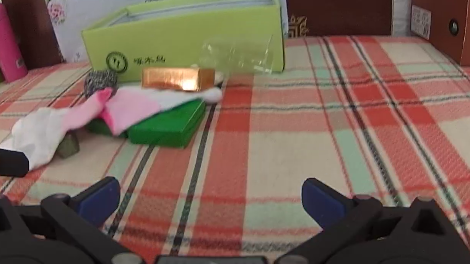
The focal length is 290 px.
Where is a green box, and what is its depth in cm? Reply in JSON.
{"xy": [169, 128], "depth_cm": 25.7}
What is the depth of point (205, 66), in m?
0.363
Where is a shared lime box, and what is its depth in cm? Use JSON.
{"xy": [167, 34], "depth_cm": 35.3}
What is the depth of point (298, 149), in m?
0.237
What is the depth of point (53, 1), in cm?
51.1
